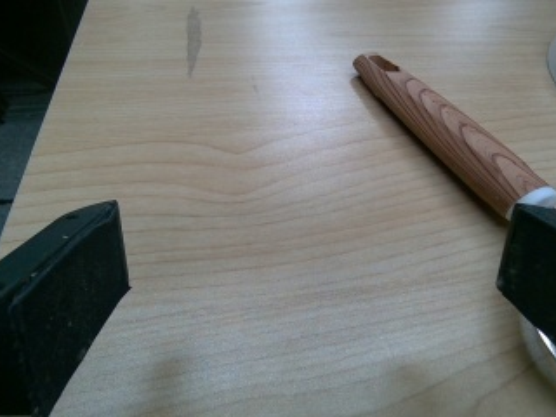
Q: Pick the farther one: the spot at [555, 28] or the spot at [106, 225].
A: the spot at [555, 28]
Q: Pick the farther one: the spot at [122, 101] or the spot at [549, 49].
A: the spot at [549, 49]
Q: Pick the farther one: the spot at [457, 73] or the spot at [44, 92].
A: the spot at [44, 92]
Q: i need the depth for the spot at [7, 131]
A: ~47.3 inches
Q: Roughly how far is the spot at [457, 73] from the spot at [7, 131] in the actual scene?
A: ~55.1 inches
